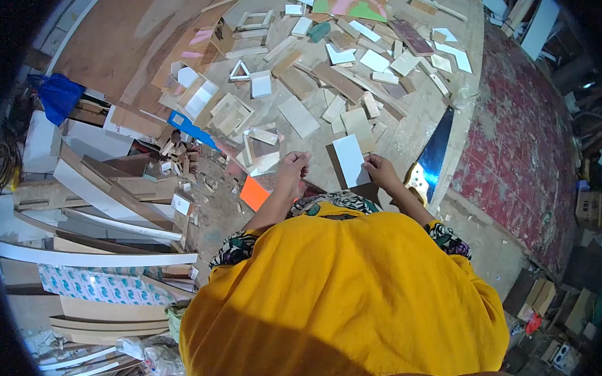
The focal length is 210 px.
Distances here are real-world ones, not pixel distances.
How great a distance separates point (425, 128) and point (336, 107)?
293 mm

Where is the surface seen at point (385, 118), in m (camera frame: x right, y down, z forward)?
(0.253, -0.215, 0.565)

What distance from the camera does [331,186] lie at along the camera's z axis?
58.4 centimetres

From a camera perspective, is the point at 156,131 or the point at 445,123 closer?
the point at 445,123

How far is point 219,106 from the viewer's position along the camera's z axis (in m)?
0.598

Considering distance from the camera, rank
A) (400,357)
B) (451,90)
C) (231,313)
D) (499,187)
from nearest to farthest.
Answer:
(400,357) → (231,313) → (451,90) → (499,187)

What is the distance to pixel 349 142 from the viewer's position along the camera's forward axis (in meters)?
0.536

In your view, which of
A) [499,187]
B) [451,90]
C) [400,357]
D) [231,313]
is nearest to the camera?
[400,357]

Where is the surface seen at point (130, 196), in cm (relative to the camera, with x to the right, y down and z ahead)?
(-127.6, 4.2, 115.1)

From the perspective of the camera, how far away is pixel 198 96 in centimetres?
63.5

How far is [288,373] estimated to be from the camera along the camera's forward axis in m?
0.119

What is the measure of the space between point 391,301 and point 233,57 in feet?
2.771

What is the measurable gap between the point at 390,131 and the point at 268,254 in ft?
1.673

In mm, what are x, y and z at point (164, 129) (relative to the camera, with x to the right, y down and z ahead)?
(-948, -422, 1161)

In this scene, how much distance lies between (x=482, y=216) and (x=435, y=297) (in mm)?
1503

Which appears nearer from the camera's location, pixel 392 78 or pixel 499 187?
pixel 392 78

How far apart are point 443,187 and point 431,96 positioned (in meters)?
0.308

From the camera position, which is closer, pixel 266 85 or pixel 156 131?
pixel 266 85

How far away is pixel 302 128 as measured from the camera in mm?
596

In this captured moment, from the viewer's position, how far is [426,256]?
8.30 inches

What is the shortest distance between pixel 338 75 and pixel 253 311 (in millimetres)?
626

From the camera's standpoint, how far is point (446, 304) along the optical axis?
0.151 meters

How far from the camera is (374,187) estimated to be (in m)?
0.559
